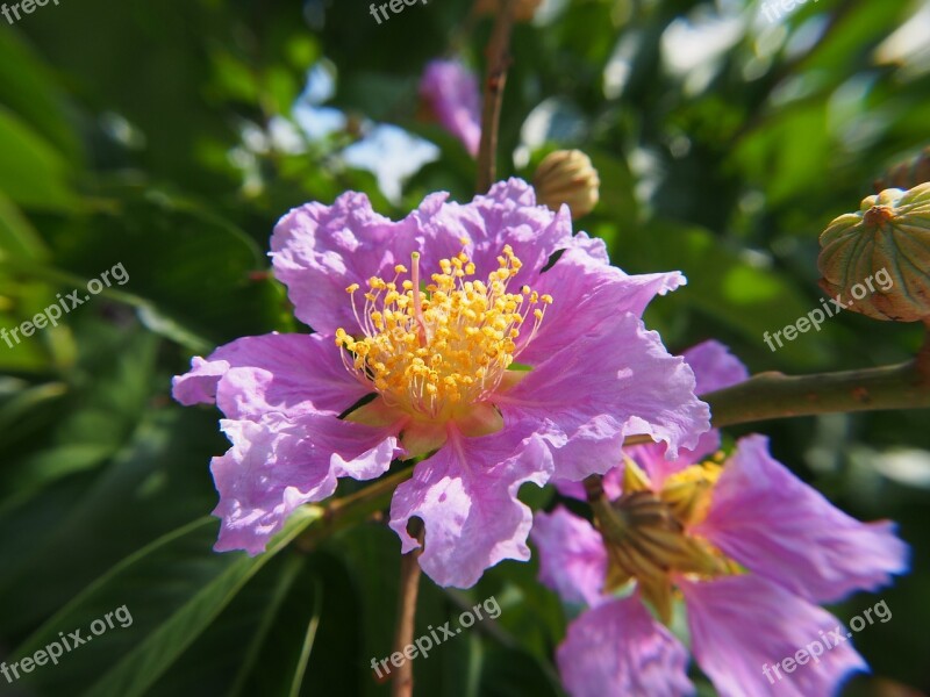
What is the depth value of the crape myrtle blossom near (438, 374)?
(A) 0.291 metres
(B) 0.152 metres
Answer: (B)
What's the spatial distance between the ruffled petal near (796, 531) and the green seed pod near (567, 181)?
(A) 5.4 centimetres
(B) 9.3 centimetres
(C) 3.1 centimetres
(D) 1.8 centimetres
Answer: (A)
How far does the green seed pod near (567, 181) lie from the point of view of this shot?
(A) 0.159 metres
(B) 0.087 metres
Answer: (A)
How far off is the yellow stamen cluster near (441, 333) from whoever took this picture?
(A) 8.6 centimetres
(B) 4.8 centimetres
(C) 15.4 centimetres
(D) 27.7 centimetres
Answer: (C)
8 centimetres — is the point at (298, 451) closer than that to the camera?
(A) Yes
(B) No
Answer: (B)
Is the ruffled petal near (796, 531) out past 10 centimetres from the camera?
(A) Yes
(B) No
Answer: (A)
